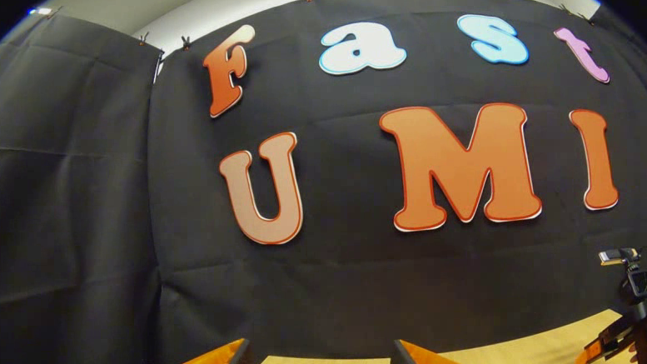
Can you tell how far pixel (144, 331) is from the camera (inches)? Tell me briefly.
Answer: Around 22.7 inches.
Compute the depth of pixel (432, 214) in camera coordinates. I need it in inches. Tell me briefly.
Answer: 23.6 inches or so.
Camera distance of pixel (216, 196) (inches)? Tell me briefly.
Answer: Somewhere near 29.8 inches.
So how far away from us is pixel (374, 271) in this picture (inches)? Tell me briefly.
Answer: 24.4 inches.
In three-dimensional space, how far apart are pixel (432, 214) and pixel (224, 57) (inches)? Tell me briefly.
Answer: Approximately 37.2 inches.
Say the depth of pixel (465, 152). I need it in inches. Answer in a sentence.
Answer: The depth is 23.1 inches.
